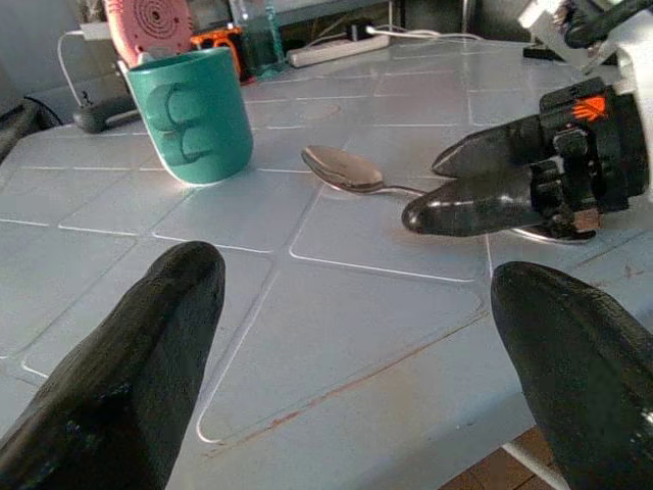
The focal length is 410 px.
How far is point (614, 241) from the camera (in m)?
0.20
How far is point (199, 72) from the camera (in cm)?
27.9
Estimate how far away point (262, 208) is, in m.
0.28
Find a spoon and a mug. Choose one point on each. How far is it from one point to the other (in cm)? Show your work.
Spoon: at (348, 173), depth: about 27.6 cm
Mug: at (187, 94), depth: about 28.0 cm
Gap in the image plane: about 12.3 cm
Depth gap = 28.0 - 27.6 = 0.4 cm
Total distance = sqrt(gap in the image plane^2 + depth gap^2) = sqrt(12.3^2 + 0.4^2) = 12.3 cm
